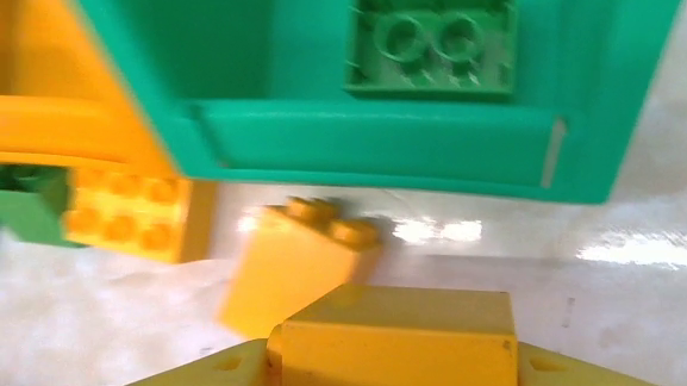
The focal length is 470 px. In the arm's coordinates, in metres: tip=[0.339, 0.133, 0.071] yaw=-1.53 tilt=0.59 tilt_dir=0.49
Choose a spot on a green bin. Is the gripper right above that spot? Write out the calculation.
Green bin: at (357, 148)
Spot straight below the gripper: (384, 365)
Offset right in the image ≈ -0.013 m
Offset up in the image ≈ 0.048 m
Image right, in the arm's axes = (cos(yaw), sin(yaw)) = (cos(-1.53), sin(-1.53)) = (0.041, -0.999)
Image up, in the arm's axes = (-sin(yaw), cos(yaw)) = (0.999, 0.041)
Move = offset right × image right + offset up × image up = -0.013 × (0.041, -0.999) + 0.048 × (0.999, 0.041) = (0.047, 0.015) m
New position = tip + move = (0.339, 0.133) + (0.047, 0.015) = (0.386, 0.148) m
Length of the move = √(0.047² + 0.015²) = 0.049 m
Lined up (within 0.02 m)? 0.049 ≥ 0.02, so no
